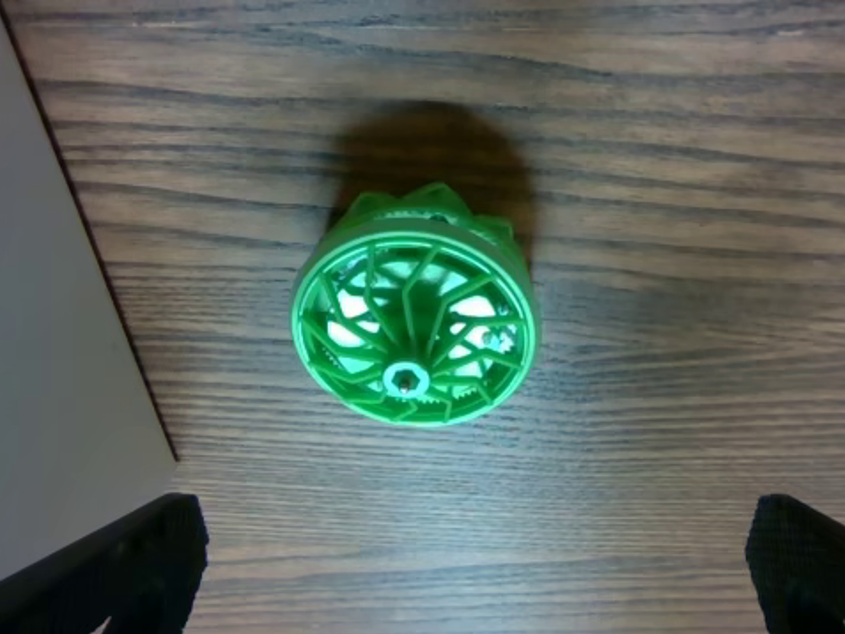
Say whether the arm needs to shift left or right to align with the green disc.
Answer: For the green disc, it's left.
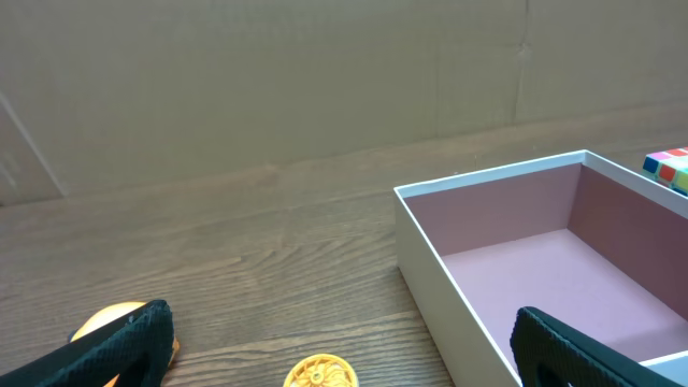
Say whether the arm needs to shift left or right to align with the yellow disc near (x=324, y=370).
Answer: For the yellow disc near (x=324, y=370), it's left.
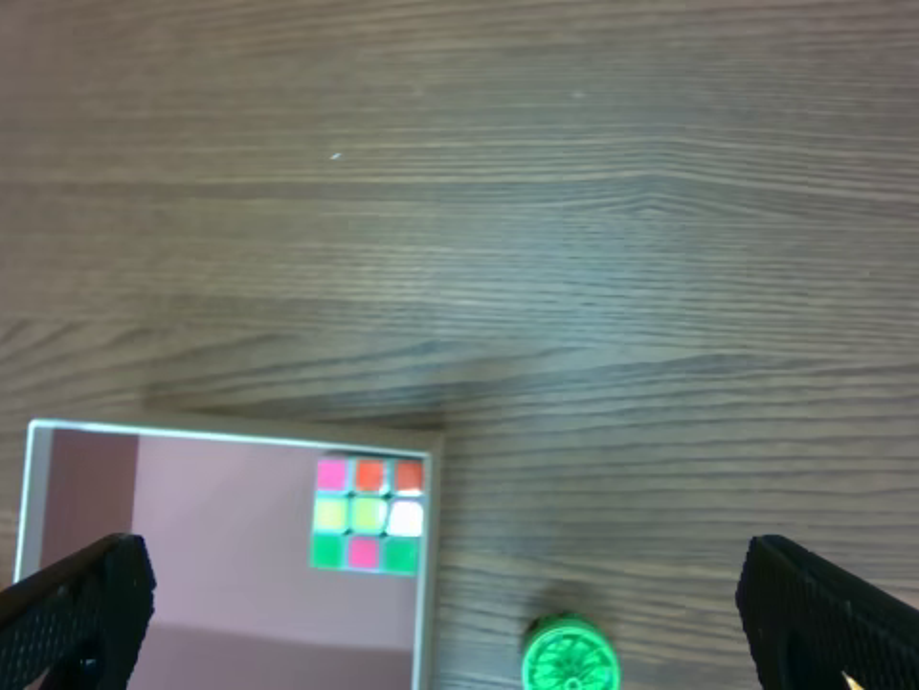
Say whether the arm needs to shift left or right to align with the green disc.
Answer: For the green disc, it's right.
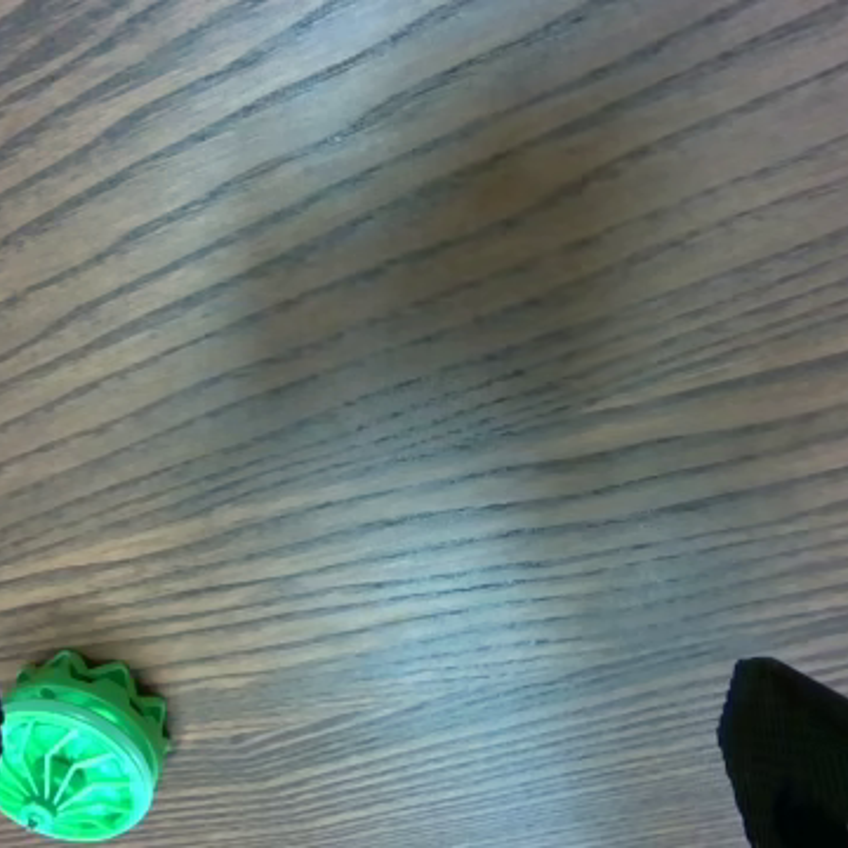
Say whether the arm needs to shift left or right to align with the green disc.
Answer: For the green disc, it's left.
